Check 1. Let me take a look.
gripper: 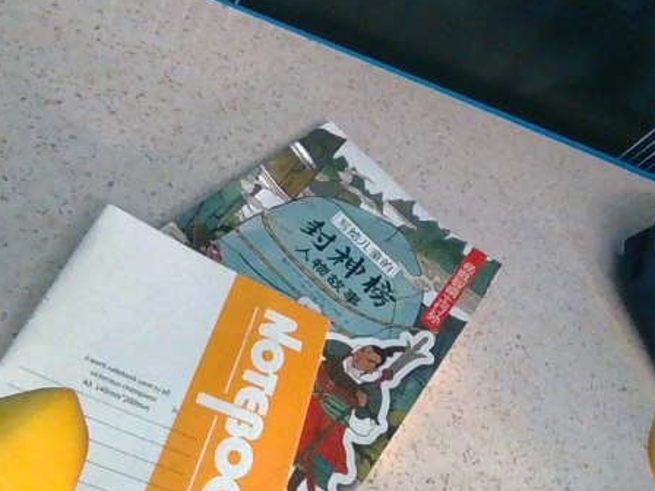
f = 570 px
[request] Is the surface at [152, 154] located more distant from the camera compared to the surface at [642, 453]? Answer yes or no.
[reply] No
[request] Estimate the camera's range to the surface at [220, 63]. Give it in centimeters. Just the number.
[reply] 41.7
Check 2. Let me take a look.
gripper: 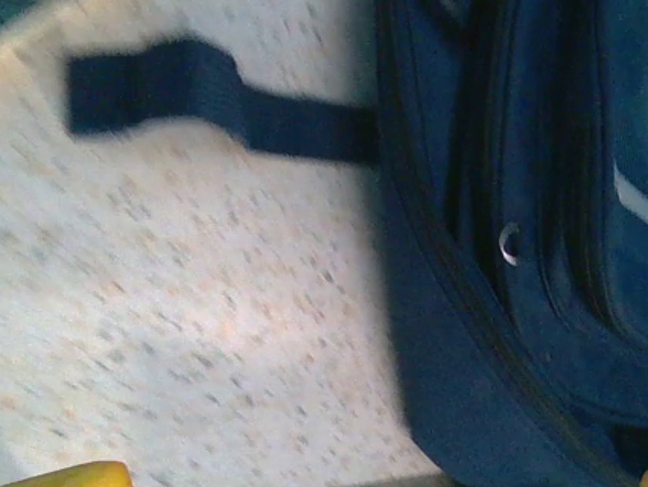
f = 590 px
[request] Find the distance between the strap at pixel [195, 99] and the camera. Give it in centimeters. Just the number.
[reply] 17.3
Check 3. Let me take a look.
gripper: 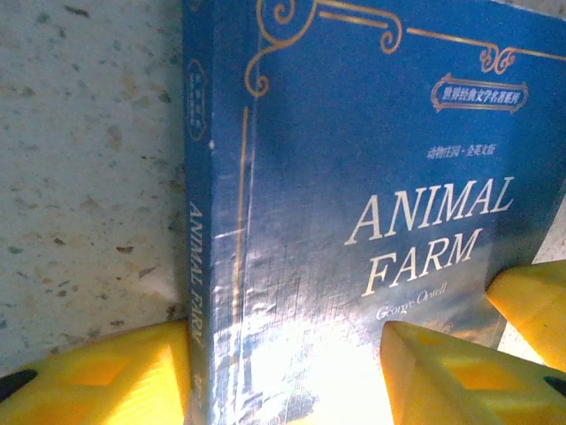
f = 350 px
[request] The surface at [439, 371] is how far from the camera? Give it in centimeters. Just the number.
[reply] 6.5
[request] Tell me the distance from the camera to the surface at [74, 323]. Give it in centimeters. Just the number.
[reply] 7.4
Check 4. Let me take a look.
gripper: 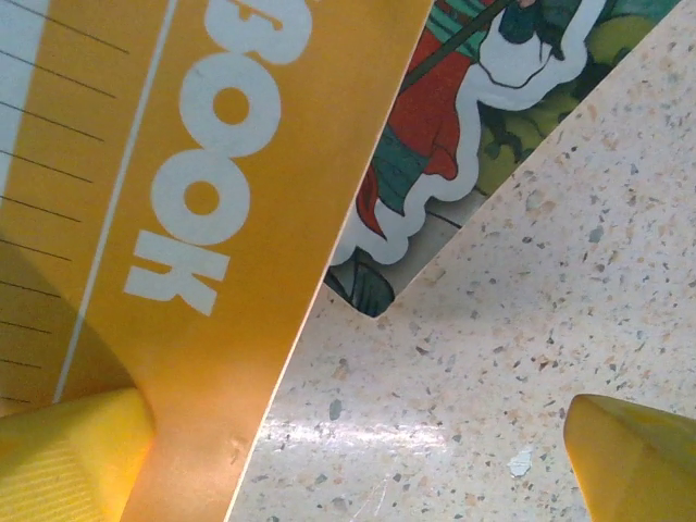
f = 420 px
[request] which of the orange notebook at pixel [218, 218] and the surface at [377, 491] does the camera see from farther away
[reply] surface at [377, 491]
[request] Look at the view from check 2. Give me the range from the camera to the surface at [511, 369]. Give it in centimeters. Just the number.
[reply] 20.5
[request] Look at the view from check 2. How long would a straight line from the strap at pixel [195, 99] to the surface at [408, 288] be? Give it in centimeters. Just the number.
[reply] 10.2
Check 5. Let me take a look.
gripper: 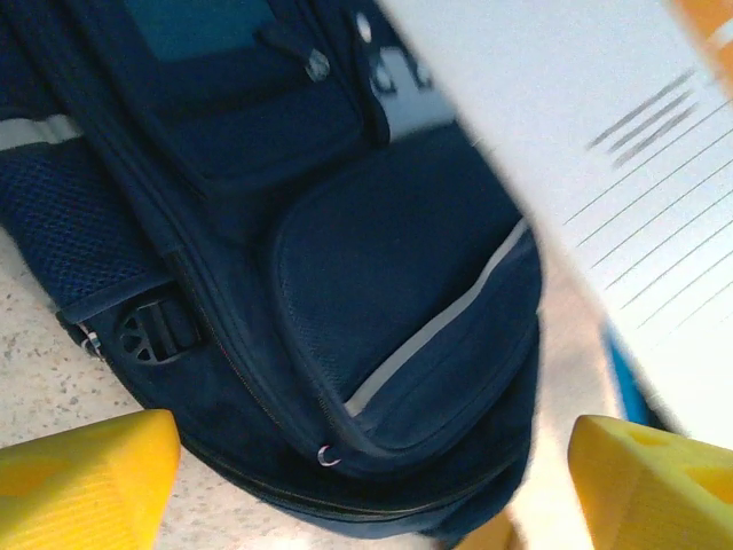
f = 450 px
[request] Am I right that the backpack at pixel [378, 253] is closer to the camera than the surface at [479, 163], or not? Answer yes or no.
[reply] Yes
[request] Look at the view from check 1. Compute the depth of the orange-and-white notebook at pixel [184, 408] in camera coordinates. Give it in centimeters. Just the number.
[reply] 27.4
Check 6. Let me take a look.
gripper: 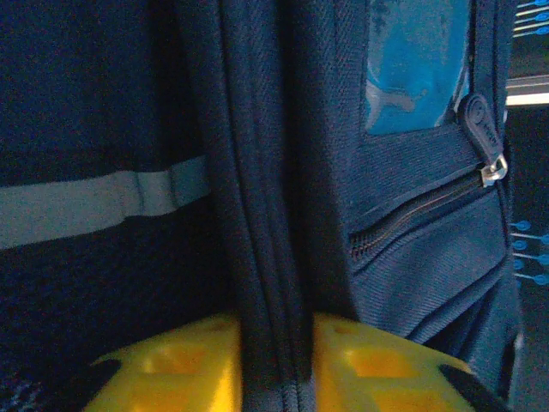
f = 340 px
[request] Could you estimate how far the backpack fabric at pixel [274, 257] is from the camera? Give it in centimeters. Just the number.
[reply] 7.4
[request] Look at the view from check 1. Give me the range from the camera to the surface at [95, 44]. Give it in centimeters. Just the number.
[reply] 37.0
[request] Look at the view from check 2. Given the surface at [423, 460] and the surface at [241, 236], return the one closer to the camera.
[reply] surface at [241, 236]
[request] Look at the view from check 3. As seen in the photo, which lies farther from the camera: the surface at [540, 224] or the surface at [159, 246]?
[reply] surface at [540, 224]
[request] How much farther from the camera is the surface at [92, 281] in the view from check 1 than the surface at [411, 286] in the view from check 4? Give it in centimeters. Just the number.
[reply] 17.7
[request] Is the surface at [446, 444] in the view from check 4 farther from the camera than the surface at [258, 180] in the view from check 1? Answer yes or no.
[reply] No
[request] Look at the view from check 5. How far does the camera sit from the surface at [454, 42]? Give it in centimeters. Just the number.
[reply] 13.4
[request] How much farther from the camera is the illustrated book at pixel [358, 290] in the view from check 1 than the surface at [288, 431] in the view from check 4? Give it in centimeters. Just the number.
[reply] 25.5
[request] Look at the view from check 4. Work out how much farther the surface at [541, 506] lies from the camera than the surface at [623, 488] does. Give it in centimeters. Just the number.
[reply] 5.8
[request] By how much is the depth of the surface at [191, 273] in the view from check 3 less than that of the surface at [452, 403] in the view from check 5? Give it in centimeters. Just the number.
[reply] 20.0
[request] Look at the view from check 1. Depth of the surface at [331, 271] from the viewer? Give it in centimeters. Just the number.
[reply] 35.8
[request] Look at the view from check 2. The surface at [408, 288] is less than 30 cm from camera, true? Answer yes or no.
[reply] Yes
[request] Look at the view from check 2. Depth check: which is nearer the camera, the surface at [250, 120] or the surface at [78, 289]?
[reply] surface at [78, 289]
